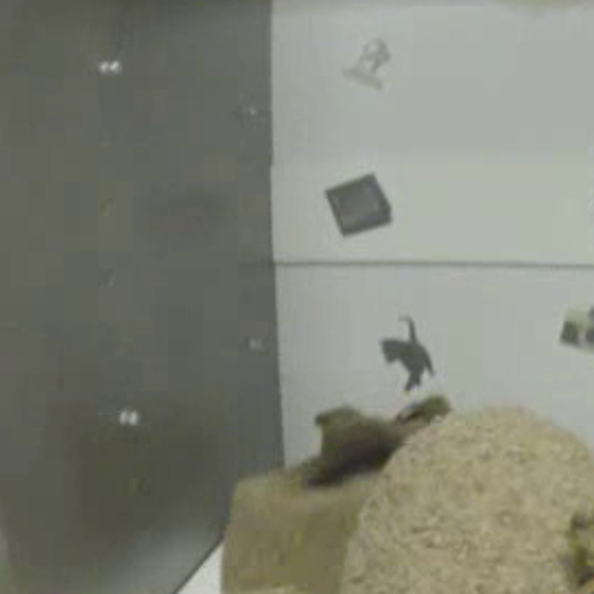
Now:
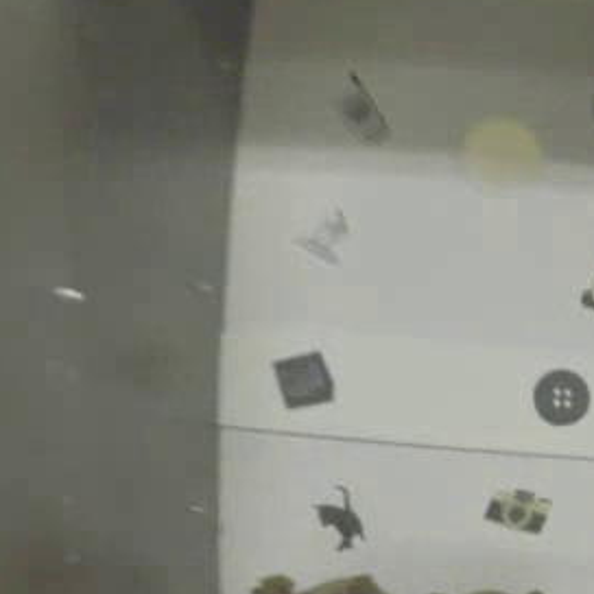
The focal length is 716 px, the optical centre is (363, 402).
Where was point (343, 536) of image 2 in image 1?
[411, 372]
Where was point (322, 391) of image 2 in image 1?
[378, 215]
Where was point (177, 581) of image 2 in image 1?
[238, 425]
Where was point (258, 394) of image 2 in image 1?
[312, 224]
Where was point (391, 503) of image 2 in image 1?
[460, 331]
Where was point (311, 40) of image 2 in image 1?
out of view
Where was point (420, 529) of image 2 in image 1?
[493, 358]
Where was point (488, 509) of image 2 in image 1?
[563, 332]
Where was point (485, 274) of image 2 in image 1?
[535, 89]
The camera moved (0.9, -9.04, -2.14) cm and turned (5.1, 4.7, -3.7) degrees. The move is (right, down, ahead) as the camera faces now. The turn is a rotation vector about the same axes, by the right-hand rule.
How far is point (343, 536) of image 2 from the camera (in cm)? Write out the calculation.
In image 1: (411, 372)
Lens distortion: too large to triangulate
Estimated depth ~ 50.9 cm
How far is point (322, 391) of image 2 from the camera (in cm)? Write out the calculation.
In image 1: (378, 215)
Lens distortion: too large to triangulate
Estimated depth ~ 49.0 cm
